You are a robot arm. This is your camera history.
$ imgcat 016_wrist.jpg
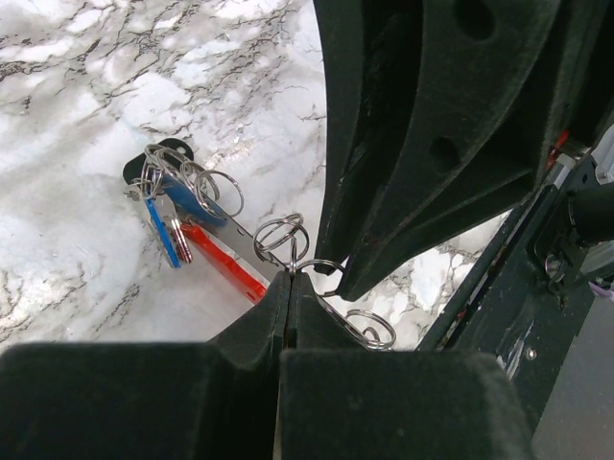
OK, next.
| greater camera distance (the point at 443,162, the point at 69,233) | the point at 69,233 |
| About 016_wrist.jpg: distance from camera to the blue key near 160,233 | 8 inches |
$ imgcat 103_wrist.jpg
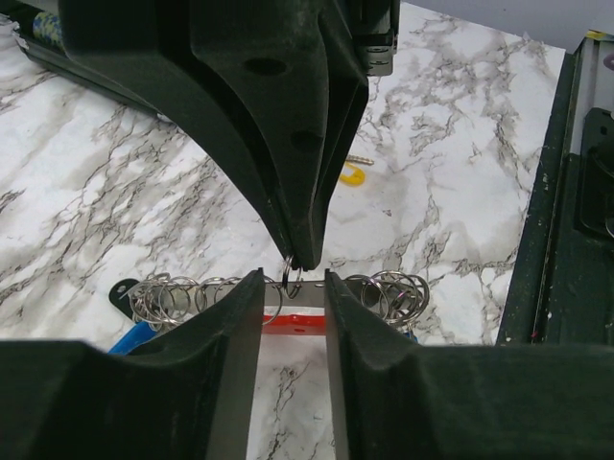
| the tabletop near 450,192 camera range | 13 inches |
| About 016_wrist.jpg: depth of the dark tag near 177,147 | 9 inches |
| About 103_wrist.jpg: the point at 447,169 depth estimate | 14 inches |
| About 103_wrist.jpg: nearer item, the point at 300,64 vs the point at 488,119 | the point at 300,64 |
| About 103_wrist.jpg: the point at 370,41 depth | 4 inches |
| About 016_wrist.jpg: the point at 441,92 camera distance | 3 inches |
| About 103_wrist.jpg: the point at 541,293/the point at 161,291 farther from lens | the point at 541,293 |
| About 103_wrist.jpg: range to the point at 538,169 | 15 inches |
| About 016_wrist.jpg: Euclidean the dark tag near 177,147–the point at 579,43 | 8 inches |
